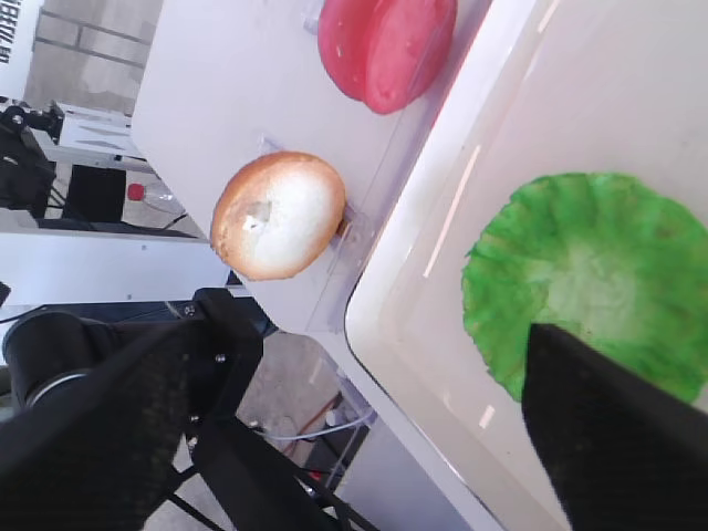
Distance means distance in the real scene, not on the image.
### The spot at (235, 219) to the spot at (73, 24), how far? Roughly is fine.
Around 2734 mm

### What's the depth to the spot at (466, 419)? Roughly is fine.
Around 323 mm

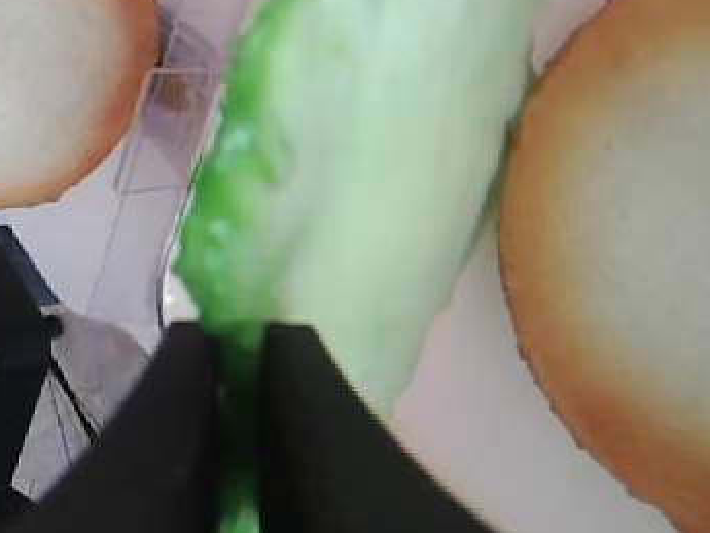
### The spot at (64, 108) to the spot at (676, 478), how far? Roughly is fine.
Around 193 mm

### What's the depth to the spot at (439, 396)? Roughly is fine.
Around 242 mm

